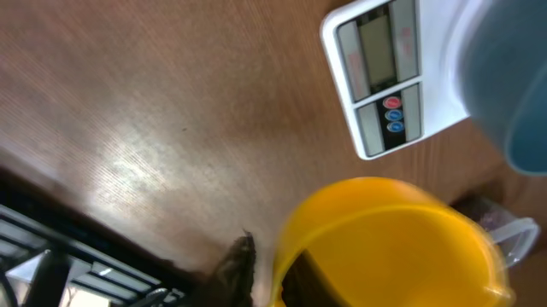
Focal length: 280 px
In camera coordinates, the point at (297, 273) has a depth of 7 cm.
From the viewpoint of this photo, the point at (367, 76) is 22 cm away.
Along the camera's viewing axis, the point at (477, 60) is 18 cm out.
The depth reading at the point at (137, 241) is 29 cm.
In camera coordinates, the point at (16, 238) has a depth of 22 cm.
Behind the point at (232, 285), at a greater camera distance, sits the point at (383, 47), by 14 cm.
